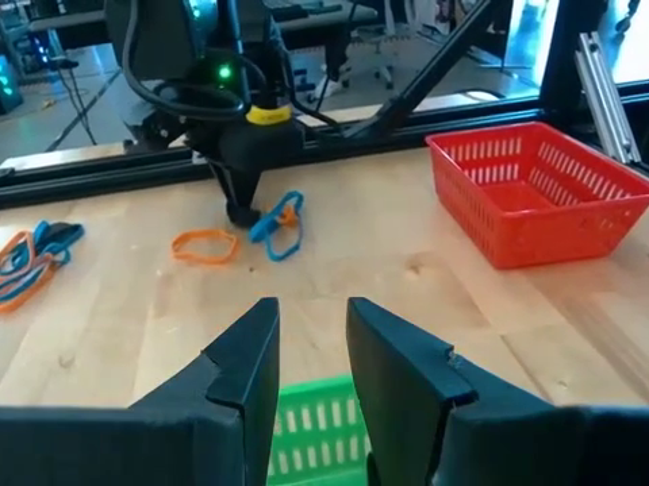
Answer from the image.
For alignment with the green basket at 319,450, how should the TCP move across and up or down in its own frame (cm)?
Shift 1.0 cm right and 10.3 cm down.
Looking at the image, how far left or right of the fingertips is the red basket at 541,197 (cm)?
For the red basket at 541,197: 23.2 cm right.
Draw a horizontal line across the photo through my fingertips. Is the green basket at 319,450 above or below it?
In the photo, the green basket at 319,450 is below the fingertips.
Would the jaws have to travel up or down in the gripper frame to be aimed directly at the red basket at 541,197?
It's down in the gripper's frame.
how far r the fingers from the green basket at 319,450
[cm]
Around 12.1 cm, I'd say.
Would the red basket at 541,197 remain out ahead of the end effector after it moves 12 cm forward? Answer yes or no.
Yes
